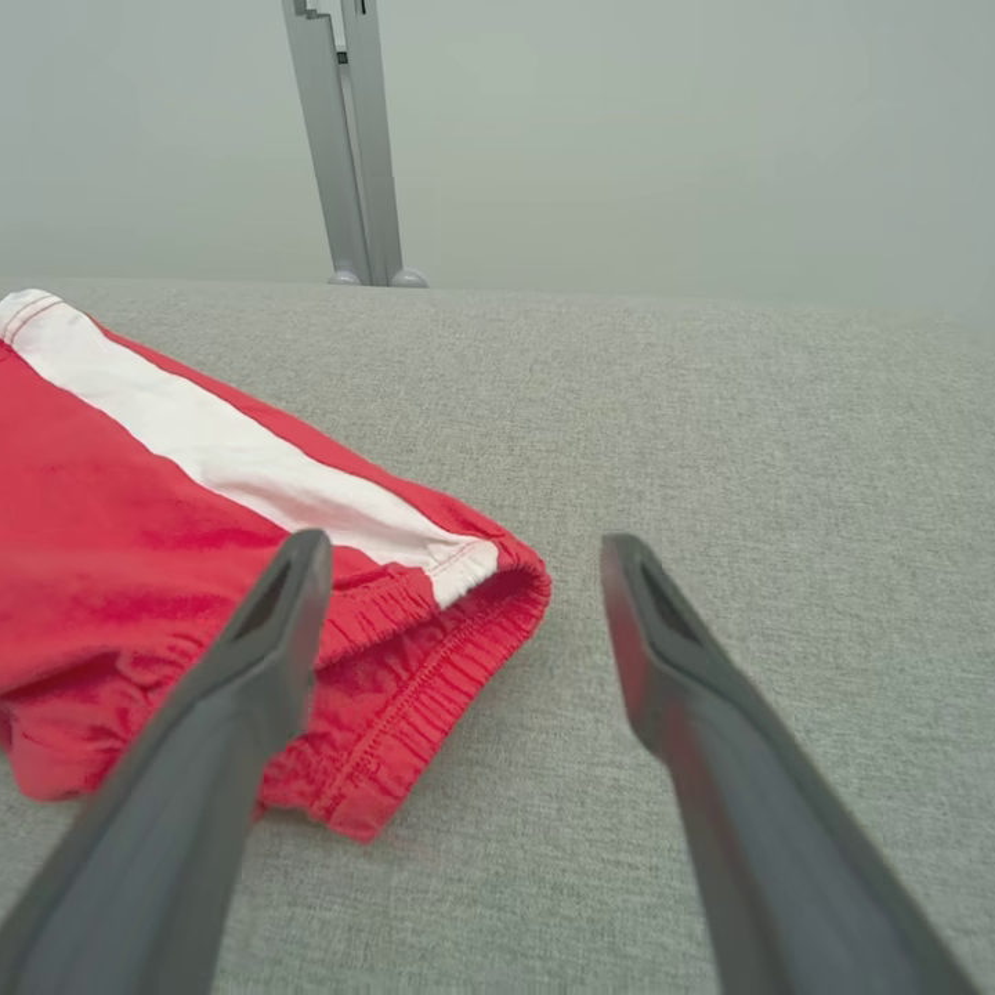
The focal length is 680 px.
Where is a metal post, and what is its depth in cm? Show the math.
Pixel: (351, 137)
Opposite edges: (310, 150), (389, 137)
Size in pixels = √((389 − 310)² + (150 − 137)²) = 80 px
Real size ≈ 7.8 cm
Depth = focal length × real size ÷ size in pixels = 680 × 7.8 ÷ 80 = 66.3 cm
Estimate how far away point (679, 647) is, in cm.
8.2
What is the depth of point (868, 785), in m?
0.18
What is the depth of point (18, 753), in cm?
17.4
